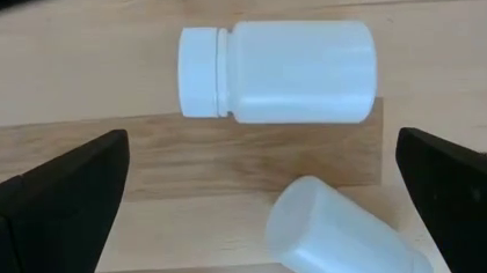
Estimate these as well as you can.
If this photo were mirrored by mistake, on which side of the cap at (197, 46) would the small white plastic pill bottle at (274, 72) appear, left or right?
Answer: Left
If the image's left-right axis were kept as is, which side of the small white plastic pill bottle at (274, 72) would the cap at (197, 46) be on: left or right?
Answer: Left
